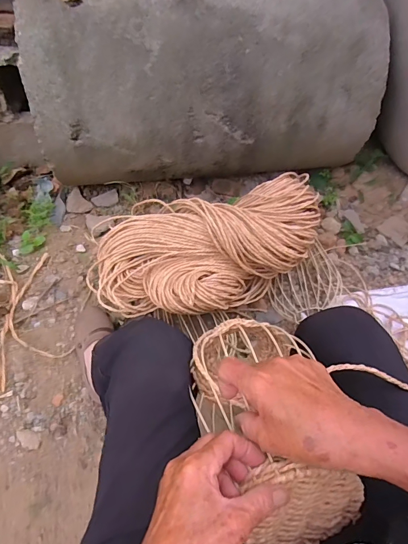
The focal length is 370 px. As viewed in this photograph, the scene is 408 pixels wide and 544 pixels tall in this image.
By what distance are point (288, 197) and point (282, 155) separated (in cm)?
30.9

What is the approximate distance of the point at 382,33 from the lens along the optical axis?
895mm

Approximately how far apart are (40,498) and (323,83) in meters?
1.116

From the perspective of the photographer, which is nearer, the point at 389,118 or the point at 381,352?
the point at 381,352

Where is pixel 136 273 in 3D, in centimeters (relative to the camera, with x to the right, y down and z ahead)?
(-14.8, 0.4, 80.5)

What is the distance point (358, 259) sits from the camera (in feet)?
3.683

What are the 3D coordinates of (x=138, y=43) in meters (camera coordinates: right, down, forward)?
(-0.146, -0.513, 0.827)

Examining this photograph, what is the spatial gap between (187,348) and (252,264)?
1.318ft

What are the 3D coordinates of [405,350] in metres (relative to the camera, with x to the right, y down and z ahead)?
(0.514, 0.199, 0.942)

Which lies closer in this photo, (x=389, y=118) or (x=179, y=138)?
(x=179, y=138)

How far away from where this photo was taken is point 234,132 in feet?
3.102

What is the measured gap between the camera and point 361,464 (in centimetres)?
24.8

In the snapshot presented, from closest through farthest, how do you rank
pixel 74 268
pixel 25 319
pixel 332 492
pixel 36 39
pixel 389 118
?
1. pixel 332 492
2. pixel 36 39
3. pixel 25 319
4. pixel 74 268
5. pixel 389 118

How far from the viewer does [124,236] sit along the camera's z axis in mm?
815

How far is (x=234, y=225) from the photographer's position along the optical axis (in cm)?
77.8

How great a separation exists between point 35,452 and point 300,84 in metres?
1.028

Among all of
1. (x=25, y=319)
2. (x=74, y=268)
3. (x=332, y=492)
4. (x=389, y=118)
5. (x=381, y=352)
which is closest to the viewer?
(x=332, y=492)

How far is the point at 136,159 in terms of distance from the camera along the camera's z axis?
0.969 metres

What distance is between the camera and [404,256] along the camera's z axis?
1.147 meters

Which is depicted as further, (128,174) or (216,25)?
(128,174)

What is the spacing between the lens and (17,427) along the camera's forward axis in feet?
2.568

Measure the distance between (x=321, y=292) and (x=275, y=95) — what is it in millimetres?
519

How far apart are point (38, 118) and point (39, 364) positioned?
1.859ft
